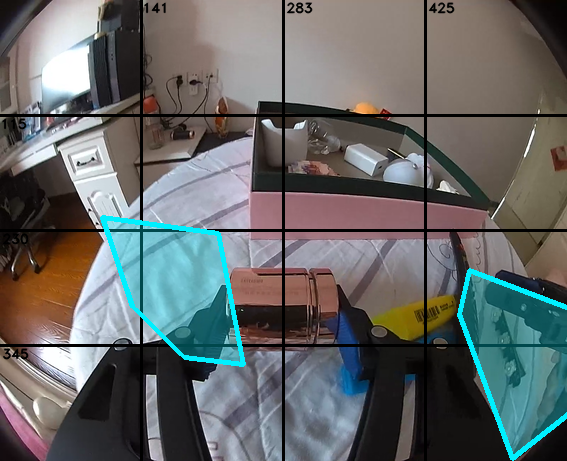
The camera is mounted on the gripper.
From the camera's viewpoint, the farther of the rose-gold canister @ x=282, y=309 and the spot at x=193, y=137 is the spot at x=193, y=137.
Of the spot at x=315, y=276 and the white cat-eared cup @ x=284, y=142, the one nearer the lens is the spot at x=315, y=276.
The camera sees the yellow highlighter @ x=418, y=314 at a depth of 119 mm.
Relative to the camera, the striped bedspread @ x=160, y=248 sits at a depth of 154 mm.
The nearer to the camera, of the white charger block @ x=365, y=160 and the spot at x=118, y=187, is the white charger block @ x=365, y=160.
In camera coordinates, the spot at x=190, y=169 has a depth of 240 mm.
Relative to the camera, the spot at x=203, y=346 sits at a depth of 69 mm.
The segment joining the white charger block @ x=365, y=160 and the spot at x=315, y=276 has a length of 210 mm.
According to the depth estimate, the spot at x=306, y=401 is 92 mm from the camera.
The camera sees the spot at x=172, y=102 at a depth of 948 mm.
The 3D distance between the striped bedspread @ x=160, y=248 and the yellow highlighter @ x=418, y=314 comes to 197 mm.
